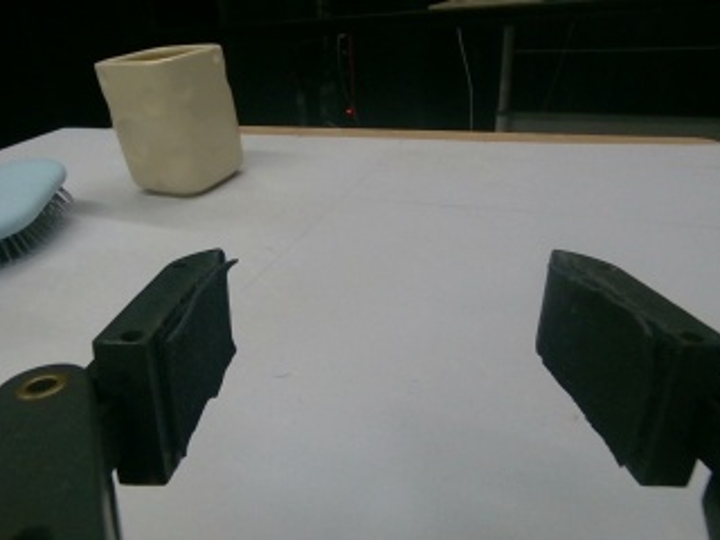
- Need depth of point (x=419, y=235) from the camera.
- 12.3 in
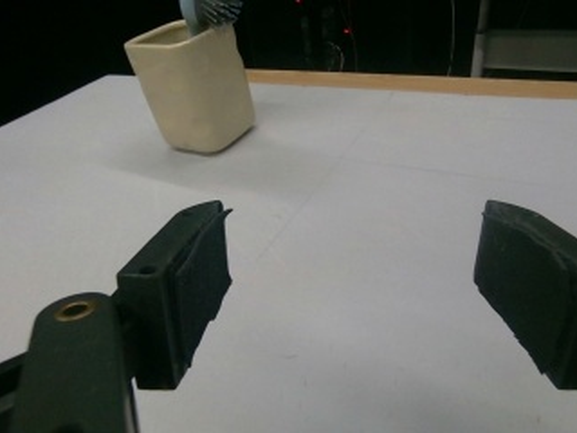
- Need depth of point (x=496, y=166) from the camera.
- 11.7 in
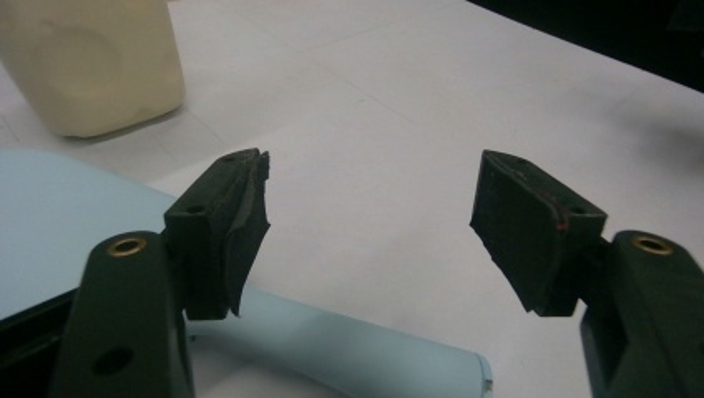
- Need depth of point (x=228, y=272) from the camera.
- 3.1 in
